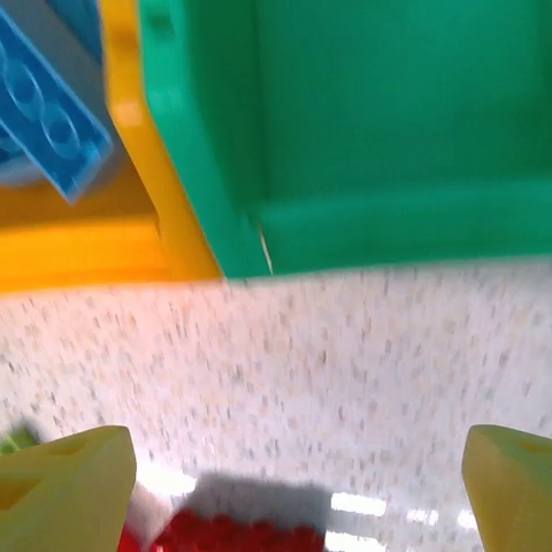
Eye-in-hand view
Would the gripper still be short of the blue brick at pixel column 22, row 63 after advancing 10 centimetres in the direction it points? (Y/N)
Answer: N.
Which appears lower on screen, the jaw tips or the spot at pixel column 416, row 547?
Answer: In the photo, the spot at pixel column 416, row 547 appears lower than the jaw tips.
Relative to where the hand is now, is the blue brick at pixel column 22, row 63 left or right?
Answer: Should be left.
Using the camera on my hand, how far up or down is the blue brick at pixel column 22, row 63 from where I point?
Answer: Go 7 centimetres up.
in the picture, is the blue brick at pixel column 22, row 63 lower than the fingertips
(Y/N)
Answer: N.
